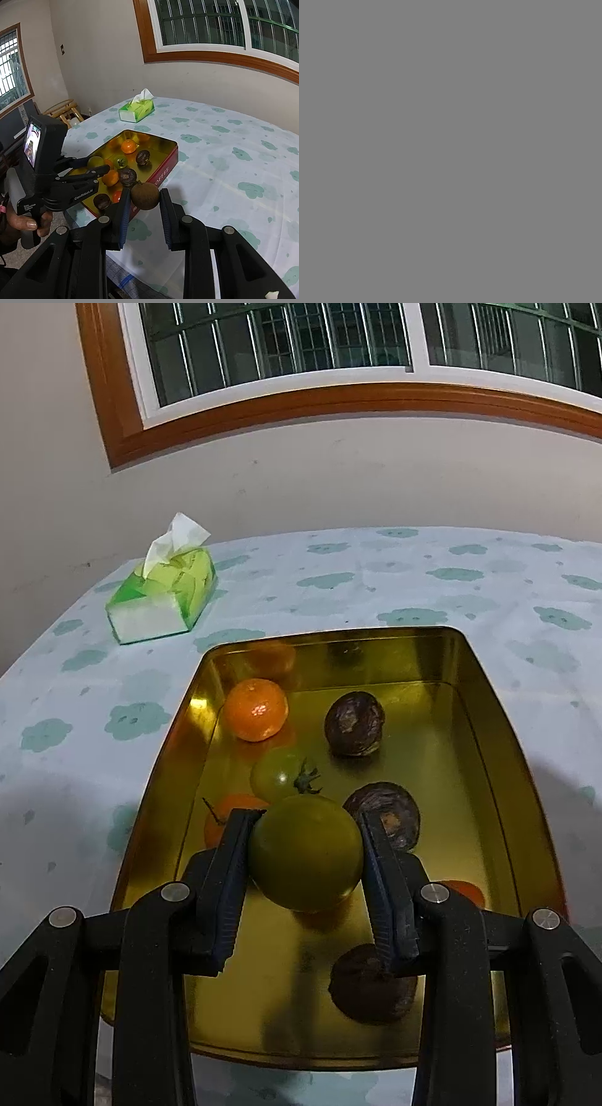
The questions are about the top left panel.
Operator: Give the depth of the brown fruit at column 145, row 195 relative to the camera.
Robot: Roughly 109 mm from the viewpoint.
Operator: What is the Euclidean distance between the spot at pixel column 145, row 240 and the brown fruit at column 145, row 195?
Robot: Approximately 146 mm.
Operator: Please determine how far apart the spot at pixel column 125, row 131 and the spot at pixel column 155, row 256 are.
Robot: Roughly 332 mm in a straight line.
Operator: Can you estimate how far the spot at pixel column 32, row 187 is from the spot at pixel column 206, row 138?
Robot: About 435 mm.
